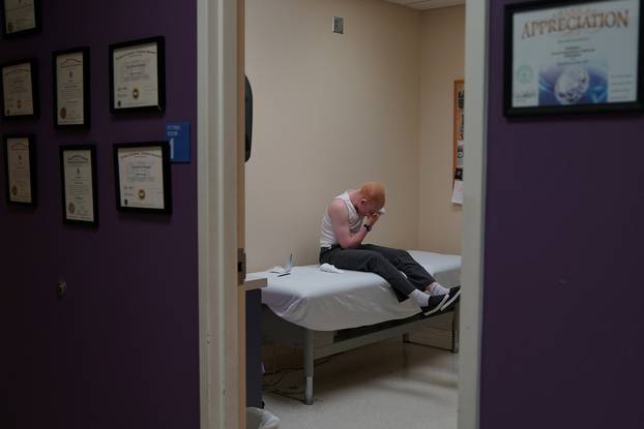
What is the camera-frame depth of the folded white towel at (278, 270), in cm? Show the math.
Opposite edges: (268, 270), (291, 270)
True size parallel to the image plane ≈ 13.9 cm
Size in the image = 291 - 268 = 23 px
Focal length ≈ 730 px
Distance = focal length × true size / size in the image = 730 × 13.9 / 23 = 441.2 cm
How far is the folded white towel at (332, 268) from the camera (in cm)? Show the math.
Opposite edges: (319, 267), (343, 271)
True size parallel to the image plane ≈ 15.9 cm
Size in the image = √((343 - 319)² + (271 - 267)²) = 24 px
Distance = focal length × true size / size in the image = 730 × 15.9 / 24 = 483.6 cm
